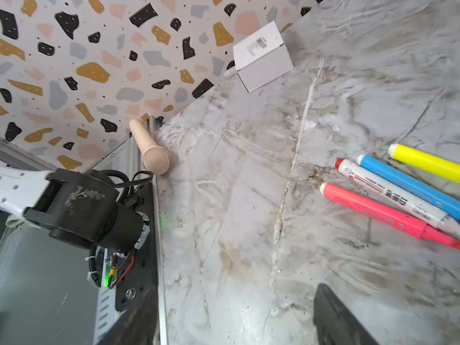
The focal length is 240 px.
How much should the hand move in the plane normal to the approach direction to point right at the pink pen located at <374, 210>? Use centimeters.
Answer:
Right: 13.3 cm / down: 5.4 cm.
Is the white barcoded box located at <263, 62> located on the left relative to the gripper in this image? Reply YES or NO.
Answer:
NO.
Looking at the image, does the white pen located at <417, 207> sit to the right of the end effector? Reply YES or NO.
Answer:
YES.
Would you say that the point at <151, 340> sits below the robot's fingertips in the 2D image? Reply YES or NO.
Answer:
YES.
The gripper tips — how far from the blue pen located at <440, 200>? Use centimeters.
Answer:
21.2 cm.
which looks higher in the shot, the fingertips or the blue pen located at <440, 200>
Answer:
The blue pen located at <440, 200>.
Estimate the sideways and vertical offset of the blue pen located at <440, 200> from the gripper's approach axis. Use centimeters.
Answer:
Right: 17.7 cm / down: 3.3 cm.
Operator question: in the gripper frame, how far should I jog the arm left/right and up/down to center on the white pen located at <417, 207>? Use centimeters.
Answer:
Right: 16.0 cm / down: 4.0 cm.
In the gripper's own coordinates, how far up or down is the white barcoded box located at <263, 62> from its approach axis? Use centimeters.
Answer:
Up: 4.8 cm.
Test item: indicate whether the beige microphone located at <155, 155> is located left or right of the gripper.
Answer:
Left.
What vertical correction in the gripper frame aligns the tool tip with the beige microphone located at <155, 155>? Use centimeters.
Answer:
Down: 9.6 cm.
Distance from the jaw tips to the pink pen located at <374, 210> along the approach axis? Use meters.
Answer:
0.126 m.
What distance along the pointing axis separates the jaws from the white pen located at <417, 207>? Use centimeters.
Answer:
11.2 cm.
